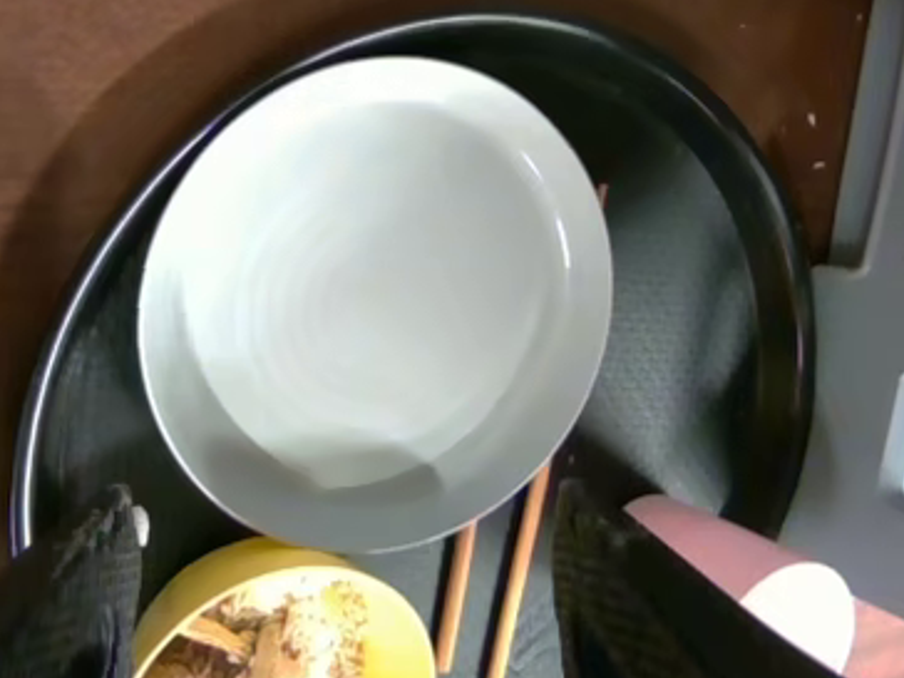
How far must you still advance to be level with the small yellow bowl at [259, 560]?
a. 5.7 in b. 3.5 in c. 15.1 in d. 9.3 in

a.

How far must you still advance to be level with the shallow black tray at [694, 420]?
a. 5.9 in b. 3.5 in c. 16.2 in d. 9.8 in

d.

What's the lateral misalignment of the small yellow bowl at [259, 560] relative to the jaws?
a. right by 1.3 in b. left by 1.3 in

b.

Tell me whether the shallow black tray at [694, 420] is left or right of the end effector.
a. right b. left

a.

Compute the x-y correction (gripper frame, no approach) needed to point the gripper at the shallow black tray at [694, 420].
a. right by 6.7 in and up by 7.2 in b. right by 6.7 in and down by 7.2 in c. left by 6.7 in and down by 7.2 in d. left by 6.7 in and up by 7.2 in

b.

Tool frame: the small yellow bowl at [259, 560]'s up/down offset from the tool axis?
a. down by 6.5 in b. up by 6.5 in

a.

